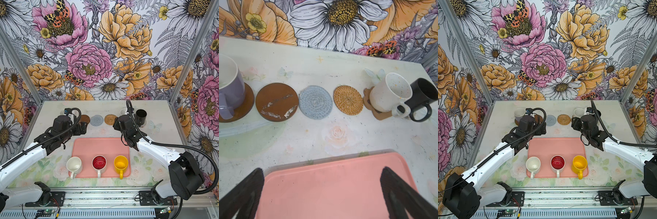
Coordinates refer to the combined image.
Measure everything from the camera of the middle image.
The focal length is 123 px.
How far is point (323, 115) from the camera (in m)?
0.35
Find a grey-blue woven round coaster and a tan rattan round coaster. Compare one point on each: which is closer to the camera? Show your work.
Grey-blue woven round coaster: at (315, 102), depth ≈ 36.7 cm
Tan rattan round coaster: at (347, 100), depth ≈ 40.6 cm
Depths: 36.7 < 40.6
Closer: grey-blue woven round coaster
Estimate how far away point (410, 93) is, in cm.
35.9
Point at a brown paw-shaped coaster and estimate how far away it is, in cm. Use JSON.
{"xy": [379, 113], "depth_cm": 41.5}
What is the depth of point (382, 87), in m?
0.35
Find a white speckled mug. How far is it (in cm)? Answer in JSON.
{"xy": [388, 92], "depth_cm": 34.1}
